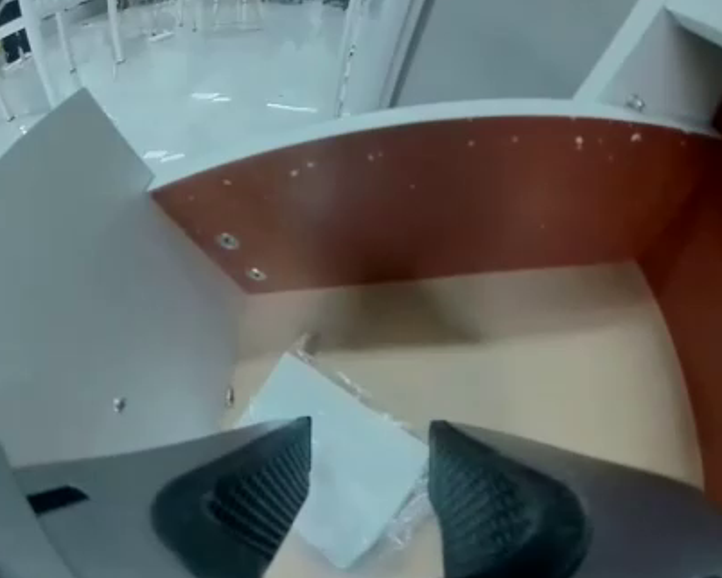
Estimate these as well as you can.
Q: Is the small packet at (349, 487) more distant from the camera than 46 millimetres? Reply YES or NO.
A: YES
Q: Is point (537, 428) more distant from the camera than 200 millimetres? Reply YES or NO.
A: NO
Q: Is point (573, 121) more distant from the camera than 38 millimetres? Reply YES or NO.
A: YES
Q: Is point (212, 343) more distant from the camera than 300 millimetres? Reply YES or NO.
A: NO
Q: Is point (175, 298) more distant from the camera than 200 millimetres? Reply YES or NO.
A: NO
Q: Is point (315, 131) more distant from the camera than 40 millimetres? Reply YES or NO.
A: YES
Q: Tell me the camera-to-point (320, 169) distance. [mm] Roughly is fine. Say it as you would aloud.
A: One hundred millimetres
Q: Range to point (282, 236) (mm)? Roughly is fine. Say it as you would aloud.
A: One hundred thirty-one millimetres
